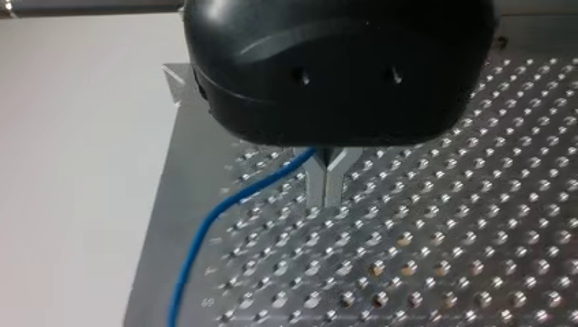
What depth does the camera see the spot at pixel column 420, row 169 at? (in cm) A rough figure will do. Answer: About 30cm from the camera.
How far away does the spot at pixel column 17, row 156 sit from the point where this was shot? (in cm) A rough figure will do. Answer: I'd estimate 35cm.
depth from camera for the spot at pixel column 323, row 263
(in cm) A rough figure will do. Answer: 26cm from the camera.
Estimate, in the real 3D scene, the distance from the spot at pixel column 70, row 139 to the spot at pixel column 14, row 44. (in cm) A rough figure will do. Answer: Approximately 19cm.
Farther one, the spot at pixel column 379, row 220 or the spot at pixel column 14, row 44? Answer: The spot at pixel column 14, row 44, by depth.
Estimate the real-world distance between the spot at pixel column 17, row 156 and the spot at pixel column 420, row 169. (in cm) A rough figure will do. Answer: Approximately 33cm.
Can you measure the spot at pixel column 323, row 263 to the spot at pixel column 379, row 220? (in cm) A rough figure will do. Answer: Estimated: 5cm.
